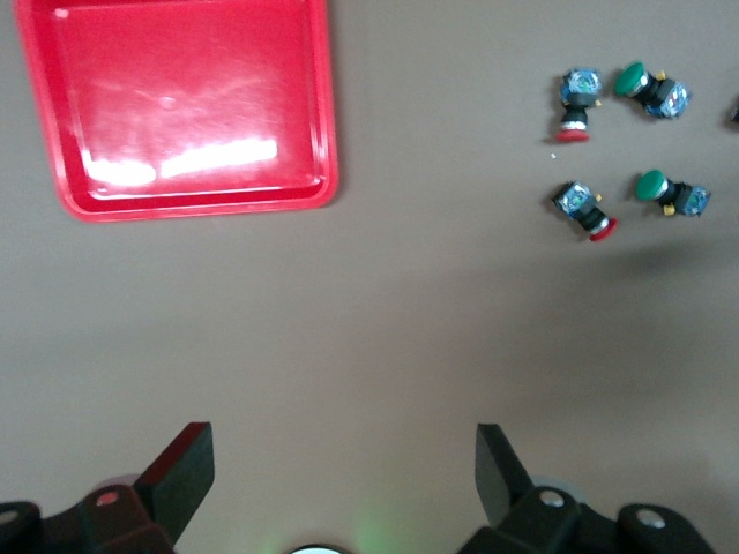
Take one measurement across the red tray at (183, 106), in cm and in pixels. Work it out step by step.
Real span: about 33.2 cm
Opposite edges: (40, 112), (331, 93)
Span in pixels = sqrt((331 - 40)^2 + (112 - 93)^2) = 292 px
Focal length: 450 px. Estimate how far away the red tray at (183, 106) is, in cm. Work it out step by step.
Distance from the camera = focal length * real span / span in pixels = 450 * 33.2 / 292 = 51.2 cm
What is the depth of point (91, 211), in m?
0.536
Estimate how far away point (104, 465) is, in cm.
64.9
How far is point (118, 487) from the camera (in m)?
0.110
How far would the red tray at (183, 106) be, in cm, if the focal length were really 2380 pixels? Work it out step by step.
Distance from the camera = focal length * real span / span in pixels = 2380 * 33.2 / 292 = 270.6 cm
